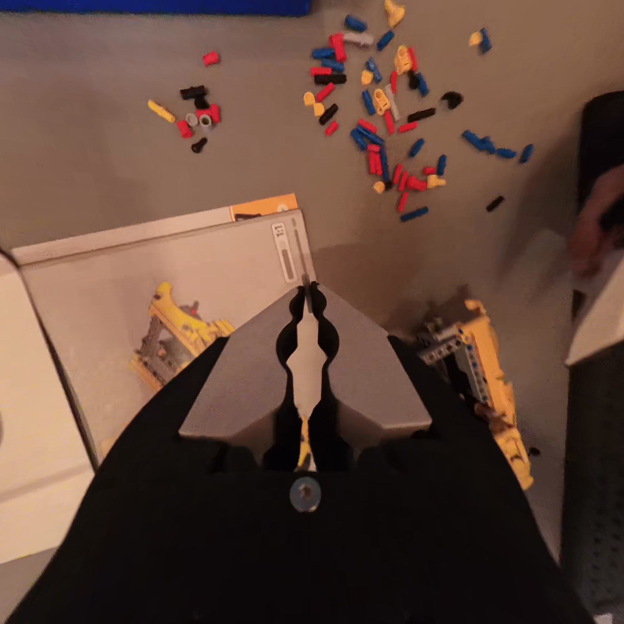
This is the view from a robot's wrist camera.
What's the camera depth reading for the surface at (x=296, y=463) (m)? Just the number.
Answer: 0.213
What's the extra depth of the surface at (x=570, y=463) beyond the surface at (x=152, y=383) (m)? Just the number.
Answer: 0.108
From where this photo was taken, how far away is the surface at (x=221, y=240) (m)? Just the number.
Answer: 0.195
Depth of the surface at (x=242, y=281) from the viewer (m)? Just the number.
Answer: 0.202
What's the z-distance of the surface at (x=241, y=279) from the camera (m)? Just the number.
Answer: 0.201
